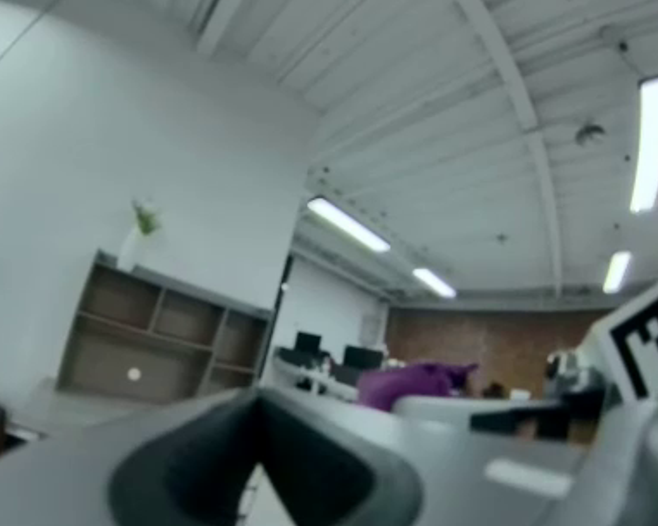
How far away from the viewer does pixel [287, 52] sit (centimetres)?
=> The depth is 142.7 cm.
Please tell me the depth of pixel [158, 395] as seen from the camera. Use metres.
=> Depth: 0.942 m.
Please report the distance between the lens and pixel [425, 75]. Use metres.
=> I'd estimate 1.479 m.
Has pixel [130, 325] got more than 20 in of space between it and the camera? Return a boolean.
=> true
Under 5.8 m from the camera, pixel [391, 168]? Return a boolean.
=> true
